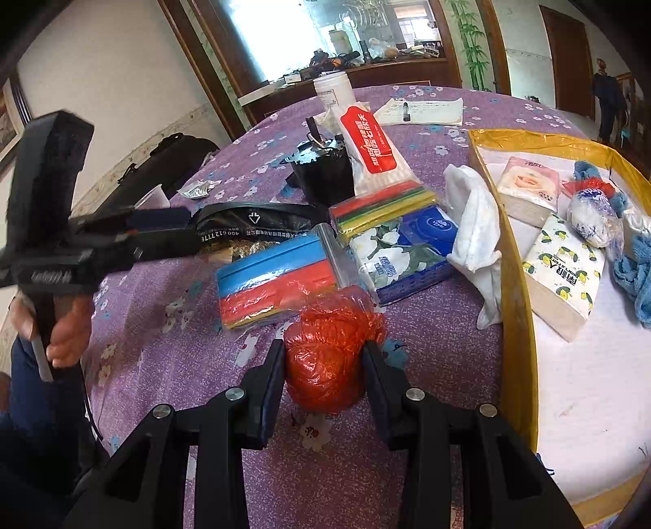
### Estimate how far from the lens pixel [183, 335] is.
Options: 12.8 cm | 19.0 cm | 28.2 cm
19.0 cm

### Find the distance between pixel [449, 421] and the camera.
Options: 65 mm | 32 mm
65 mm

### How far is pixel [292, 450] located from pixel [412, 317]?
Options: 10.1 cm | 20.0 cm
10.1 cm

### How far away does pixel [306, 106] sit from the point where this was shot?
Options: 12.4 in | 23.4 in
23.4 in

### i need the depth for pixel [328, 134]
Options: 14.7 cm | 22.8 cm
22.8 cm

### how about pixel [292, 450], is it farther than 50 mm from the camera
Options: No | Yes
Yes

